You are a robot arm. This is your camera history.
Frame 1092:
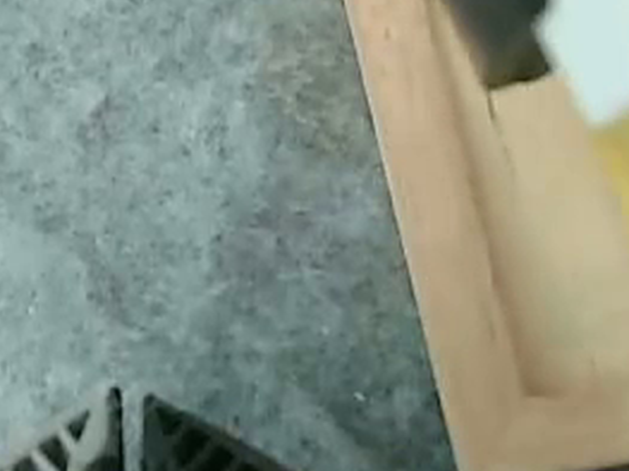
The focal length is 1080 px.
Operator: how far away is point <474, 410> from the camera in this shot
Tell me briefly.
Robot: About 5.3 in.
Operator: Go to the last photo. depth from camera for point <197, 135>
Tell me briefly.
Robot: 5.8 in from the camera.
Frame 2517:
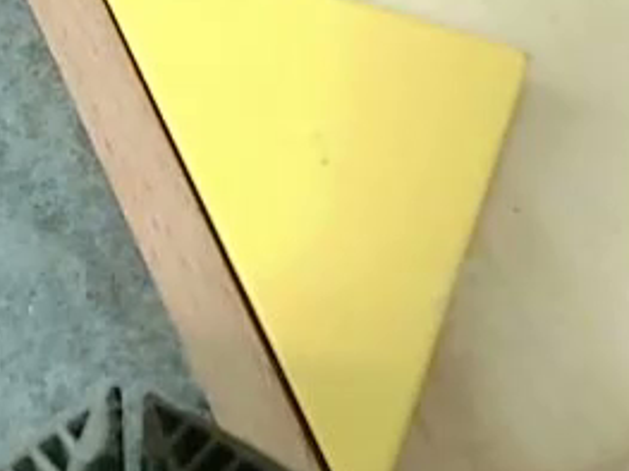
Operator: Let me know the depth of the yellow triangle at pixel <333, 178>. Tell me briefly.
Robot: About 5.6 in from the camera.
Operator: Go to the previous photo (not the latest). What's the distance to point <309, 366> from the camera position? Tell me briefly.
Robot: Somewhere near 5.4 in.
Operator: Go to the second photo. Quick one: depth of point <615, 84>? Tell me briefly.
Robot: It's 5.8 in away.
